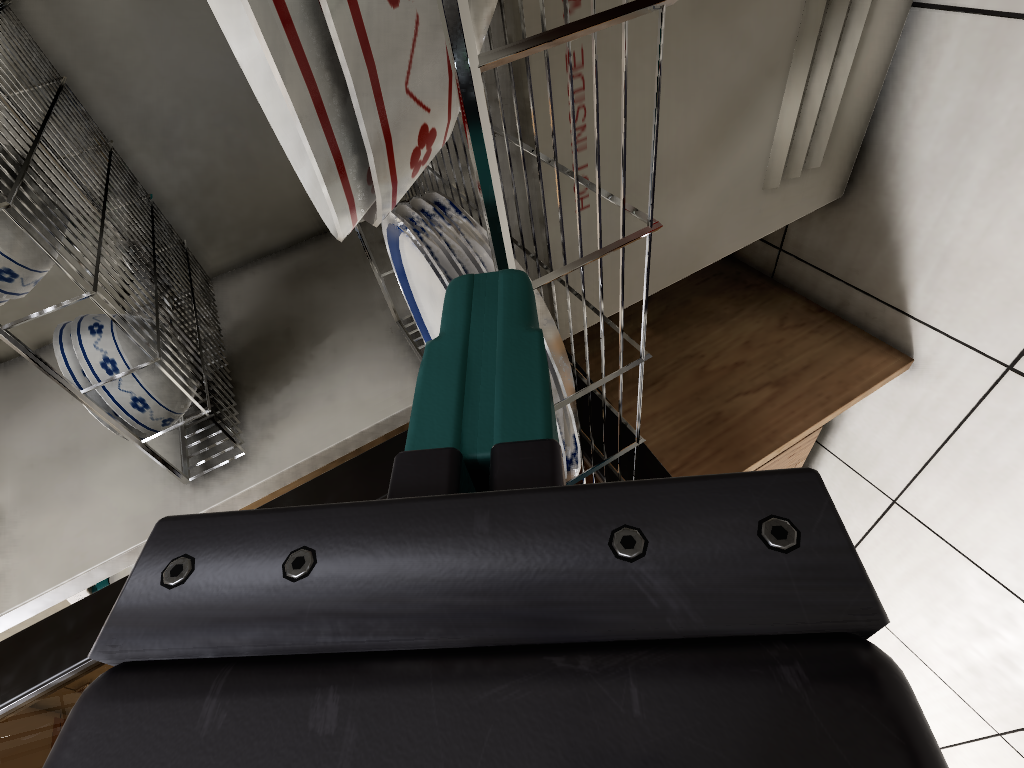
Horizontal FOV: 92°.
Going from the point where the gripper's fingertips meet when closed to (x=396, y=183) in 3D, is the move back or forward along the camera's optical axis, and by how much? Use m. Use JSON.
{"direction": "forward", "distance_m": 0.018}

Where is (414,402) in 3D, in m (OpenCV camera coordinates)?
(-0.018, 0.003, 0.092)

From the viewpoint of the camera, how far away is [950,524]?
68.9 centimetres

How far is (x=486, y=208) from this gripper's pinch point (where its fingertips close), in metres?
0.031

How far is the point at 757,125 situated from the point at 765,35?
76 millimetres

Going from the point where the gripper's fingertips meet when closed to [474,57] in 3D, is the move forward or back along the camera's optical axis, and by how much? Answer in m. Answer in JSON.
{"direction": "back", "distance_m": 0.030}

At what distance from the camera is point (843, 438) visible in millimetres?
788

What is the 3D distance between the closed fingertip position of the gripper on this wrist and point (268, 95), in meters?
0.187

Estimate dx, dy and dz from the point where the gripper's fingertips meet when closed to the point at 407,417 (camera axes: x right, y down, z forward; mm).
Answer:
(-97, 46, 341)

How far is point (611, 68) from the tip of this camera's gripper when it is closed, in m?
0.320

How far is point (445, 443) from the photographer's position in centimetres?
8.3

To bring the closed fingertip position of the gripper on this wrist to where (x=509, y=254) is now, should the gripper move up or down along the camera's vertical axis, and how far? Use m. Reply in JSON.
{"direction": "up", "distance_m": 0.021}

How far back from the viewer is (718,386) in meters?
0.644

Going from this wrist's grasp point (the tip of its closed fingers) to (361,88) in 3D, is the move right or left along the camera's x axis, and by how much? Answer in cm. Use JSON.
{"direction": "left", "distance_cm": 3.1}

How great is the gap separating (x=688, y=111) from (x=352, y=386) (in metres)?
0.392

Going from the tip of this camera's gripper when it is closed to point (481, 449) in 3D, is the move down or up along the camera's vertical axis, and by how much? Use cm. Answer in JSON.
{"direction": "down", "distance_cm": 2.5}

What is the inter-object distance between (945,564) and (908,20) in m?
0.712

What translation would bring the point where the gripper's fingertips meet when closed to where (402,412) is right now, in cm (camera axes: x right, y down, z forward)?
(-10.0, 4.1, 33.4)

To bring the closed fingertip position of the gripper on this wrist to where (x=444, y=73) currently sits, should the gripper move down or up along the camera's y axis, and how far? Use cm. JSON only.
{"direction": "up", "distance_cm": 7.0}

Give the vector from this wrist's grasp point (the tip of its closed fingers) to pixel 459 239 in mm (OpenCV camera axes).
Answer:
(-24, -59, 121)
